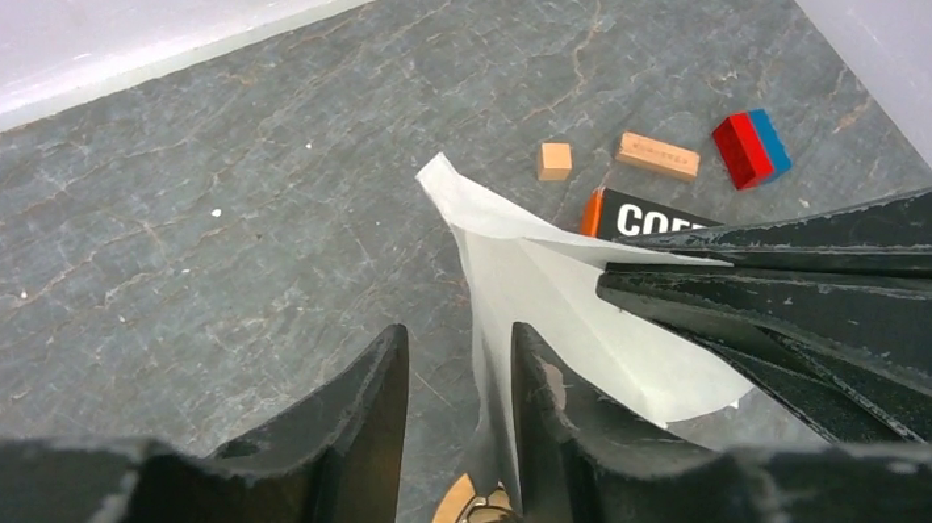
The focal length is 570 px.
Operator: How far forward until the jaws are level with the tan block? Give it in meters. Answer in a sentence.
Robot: In the gripper's forward direction, the gap from the tips to the tan block measures 0.328 m.
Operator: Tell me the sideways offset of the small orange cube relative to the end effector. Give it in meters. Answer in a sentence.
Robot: Centering the tool tip on the small orange cube calls for a sideways translation of 0.083 m to the right.
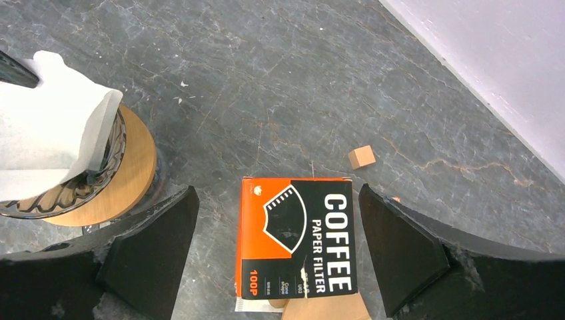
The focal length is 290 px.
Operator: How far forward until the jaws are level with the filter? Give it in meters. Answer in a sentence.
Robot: In the gripper's forward direction, the gap from the tips to the filter measures 0.043 m.
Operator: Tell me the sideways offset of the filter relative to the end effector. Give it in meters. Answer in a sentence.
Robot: Centering the tool tip on the filter calls for a sideways translation of 0.143 m to the left.
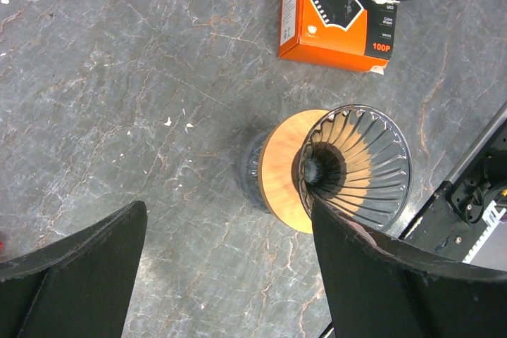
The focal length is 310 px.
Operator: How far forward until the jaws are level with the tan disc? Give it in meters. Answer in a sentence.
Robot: In the gripper's forward direction, the gap from the tips to the tan disc measures 0.094 m.
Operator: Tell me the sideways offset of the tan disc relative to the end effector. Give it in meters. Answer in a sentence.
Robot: Centering the tool tip on the tan disc calls for a sideways translation of 0.048 m to the right.
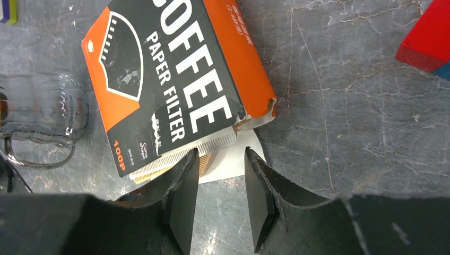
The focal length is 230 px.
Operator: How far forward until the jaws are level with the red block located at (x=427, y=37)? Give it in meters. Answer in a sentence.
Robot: In the gripper's forward direction, the gap from the tips to the red block located at (x=427, y=37) measures 0.011 m.
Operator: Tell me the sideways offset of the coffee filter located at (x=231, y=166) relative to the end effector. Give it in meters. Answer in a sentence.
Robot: Centering the tool tip on the coffee filter located at (x=231, y=166) calls for a sideways translation of 0.008 m to the right.
